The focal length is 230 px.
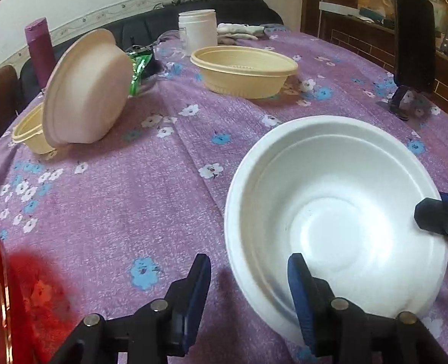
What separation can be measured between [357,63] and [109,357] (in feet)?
1.810

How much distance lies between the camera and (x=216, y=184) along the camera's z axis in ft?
0.627

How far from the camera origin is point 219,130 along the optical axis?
246 millimetres

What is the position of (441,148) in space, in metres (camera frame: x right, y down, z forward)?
(0.292, -0.053, 0.213)

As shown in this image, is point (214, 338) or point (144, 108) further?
point (144, 108)

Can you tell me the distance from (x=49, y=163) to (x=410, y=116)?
0.523 meters

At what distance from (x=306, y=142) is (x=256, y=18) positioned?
1.581 meters

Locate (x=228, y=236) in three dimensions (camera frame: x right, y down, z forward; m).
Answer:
(0.002, 0.024, 0.101)

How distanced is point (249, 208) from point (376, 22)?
129.3cm

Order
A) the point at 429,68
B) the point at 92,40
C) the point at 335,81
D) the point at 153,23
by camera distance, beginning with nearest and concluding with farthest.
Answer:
the point at 92,40 < the point at 429,68 < the point at 335,81 < the point at 153,23

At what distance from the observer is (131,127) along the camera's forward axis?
0.268m

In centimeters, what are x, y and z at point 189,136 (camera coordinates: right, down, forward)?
(-3.7, -4.8, 24.2)

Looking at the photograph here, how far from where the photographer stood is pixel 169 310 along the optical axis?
7.3cm

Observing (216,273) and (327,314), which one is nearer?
(327,314)

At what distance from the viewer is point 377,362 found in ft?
0.260

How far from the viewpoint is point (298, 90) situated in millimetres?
316

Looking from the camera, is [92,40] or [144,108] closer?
[92,40]

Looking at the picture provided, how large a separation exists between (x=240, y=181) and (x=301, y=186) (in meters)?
0.050

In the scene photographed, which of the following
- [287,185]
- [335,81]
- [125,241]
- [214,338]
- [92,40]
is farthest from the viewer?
[335,81]

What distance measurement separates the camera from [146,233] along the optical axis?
0.534ft

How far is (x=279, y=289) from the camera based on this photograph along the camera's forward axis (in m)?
0.103

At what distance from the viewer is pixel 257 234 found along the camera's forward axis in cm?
11.9

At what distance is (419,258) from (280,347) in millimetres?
95
